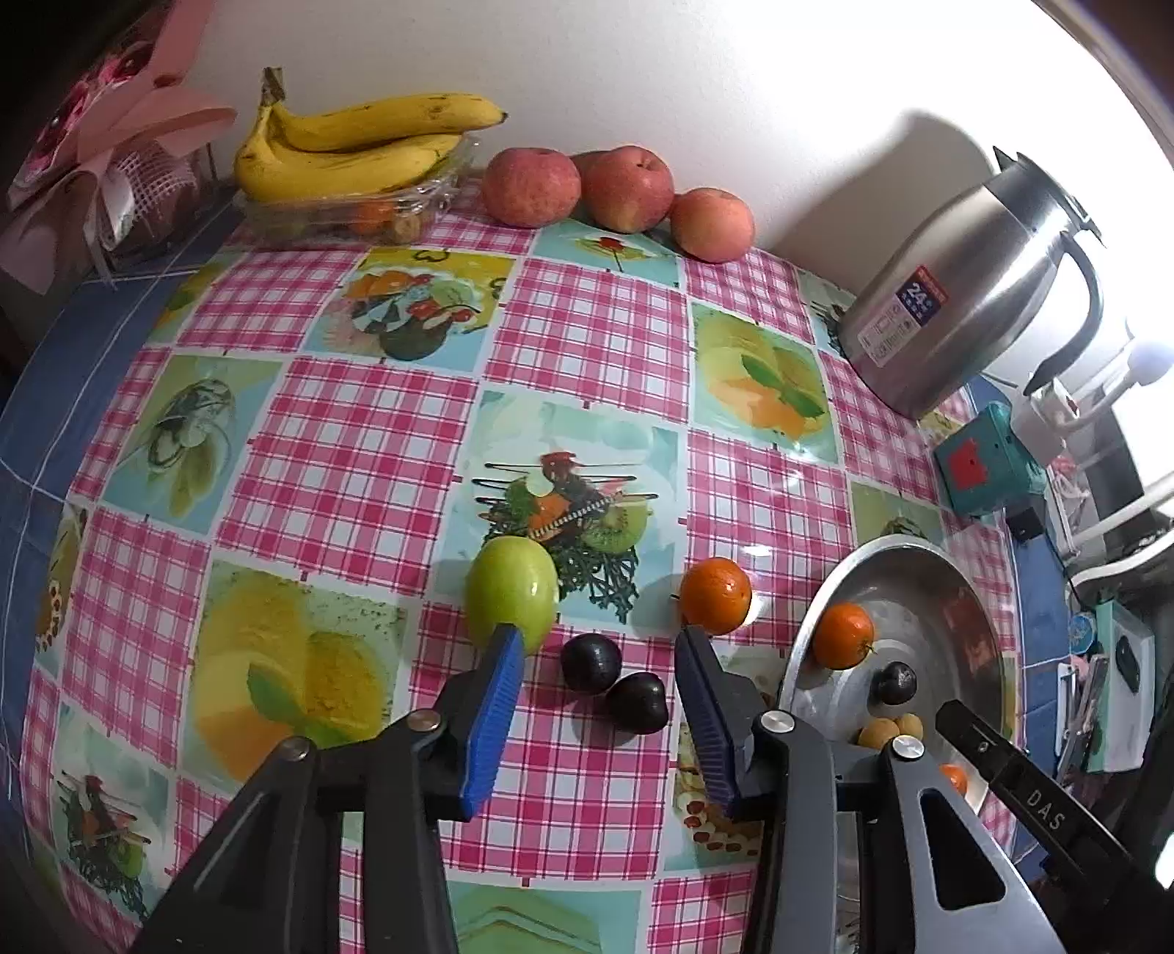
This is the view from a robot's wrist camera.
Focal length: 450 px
Q: To get to the green fruit at 512,593, must the orange at 716,595 move right or left in the picture?
A) right B) left
A: B)
Q: Would a finger opening of 20 mm be too small for the orange at 716,595?
A) Yes B) No
A: A)
